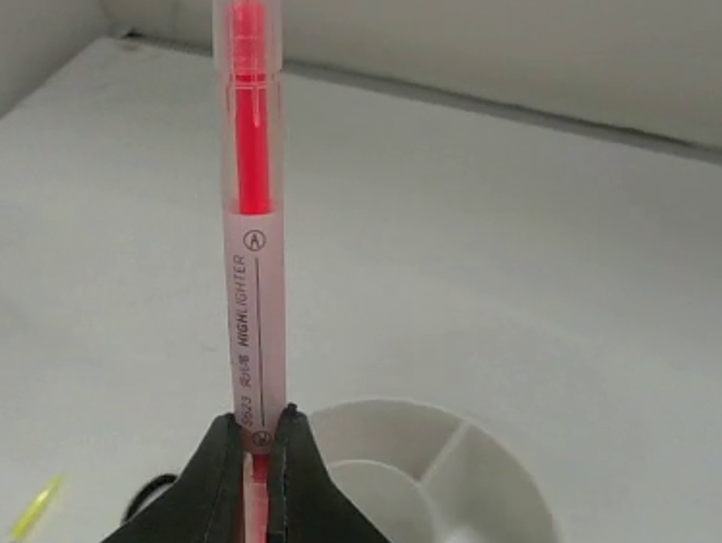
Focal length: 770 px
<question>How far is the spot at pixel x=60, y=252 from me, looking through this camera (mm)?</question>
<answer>587 mm</answer>
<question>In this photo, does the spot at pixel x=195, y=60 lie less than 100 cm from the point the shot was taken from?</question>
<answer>Yep</answer>
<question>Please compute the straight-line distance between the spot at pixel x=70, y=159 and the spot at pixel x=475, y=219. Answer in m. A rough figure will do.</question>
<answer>0.37 m</answer>
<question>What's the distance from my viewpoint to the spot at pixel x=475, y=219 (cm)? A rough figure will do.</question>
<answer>52 cm</answer>
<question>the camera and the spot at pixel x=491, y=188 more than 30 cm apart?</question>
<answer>Yep</answer>
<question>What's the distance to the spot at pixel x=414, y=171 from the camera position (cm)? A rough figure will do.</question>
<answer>57 cm</answer>
